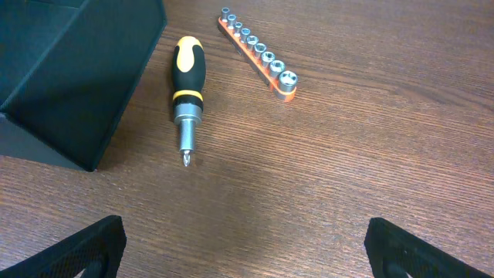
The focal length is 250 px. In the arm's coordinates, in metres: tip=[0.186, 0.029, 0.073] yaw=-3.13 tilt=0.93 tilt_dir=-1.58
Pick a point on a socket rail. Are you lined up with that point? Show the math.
Socket rail: at (257, 51)
Spot straight below the gripper: (240, 250)
Error right in the image ~ 0.012 m
Error up in the image ~ 0.171 m
Image right, in the arm's axes = (cos(yaw), sin(yaw)) = (cos(-3.13), sin(-3.13)) = (-1.000, -0.012)
Image up, in the arm's axes = (-sin(yaw), cos(yaw)) = (0.012, -1.000)
Move = error right * image right + error up * image up = 0.012 * (-1.000, -0.012) + 0.171 * (0.012, -1.000) = (-0.010, -0.171) m
Goal = tip + move = (0.186, 0.029) + (-0.010, -0.171) = (0.176, -0.142) m
Distance to move = sqrt((-0.010)**2 + (-0.171)**2) = 0.171 m
Lined up (within 0.02 m)? 0.171 >= 0.02, so no
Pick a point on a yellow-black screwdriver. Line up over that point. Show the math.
Yellow-black screwdriver: at (187, 85)
Spot straight below the gripper: (240, 250)
Error right in the image ~ -0.046 m
Error up in the image ~ 0.119 m
Image right, in the arm's axes = (cos(yaw), sin(yaw)) = (cos(-3.13), sin(-3.13)) = (-1.000, -0.012)
Image up, in the arm's axes = (-sin(yaw), cos(yaw)) = (0.012, -1.000)
Move = error right * image right + error up * image up = -0.046 * (-1.000, -0.012) + 0.119 * (0.012, -1.000) = (0.047, -0.118) m
Goal = tip + move = (0.186, 0.029) + (0.047, -0.118) = (0.233, -0.089) m
Distance to move = sqrt(0.047**2 + (-0.118)**2) = 0.127 m
Already lined up (within 0.02 m)? 0.127 >= 0.02, so no
